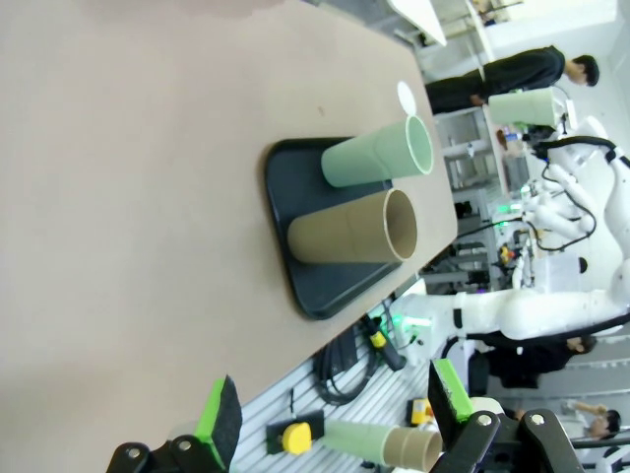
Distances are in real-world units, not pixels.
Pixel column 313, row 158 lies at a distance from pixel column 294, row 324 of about 10.0 inches.
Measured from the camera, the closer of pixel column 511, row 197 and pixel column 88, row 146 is pixel column 88, row 146.
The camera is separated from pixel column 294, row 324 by 18.9 inches.
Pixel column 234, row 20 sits 17.7 inches from the camera.
